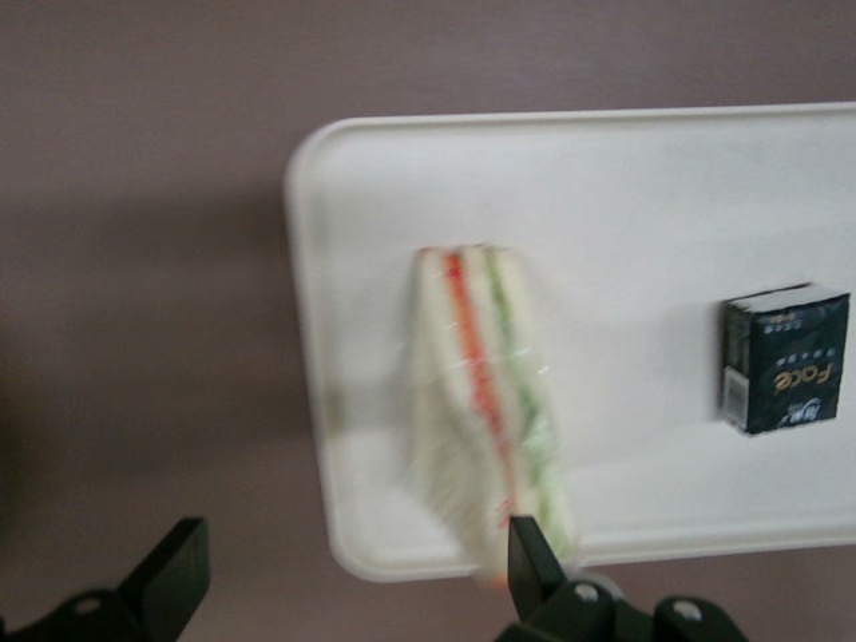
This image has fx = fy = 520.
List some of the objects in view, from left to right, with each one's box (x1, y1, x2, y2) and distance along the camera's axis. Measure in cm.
white tray: [286, 103, 856, 580]; 27.0 cm
wrapped sandwich: [413, 246, 576, 579]; 23.7 cm
black small box: [724, 284, 849, 435]; 27.2 cm

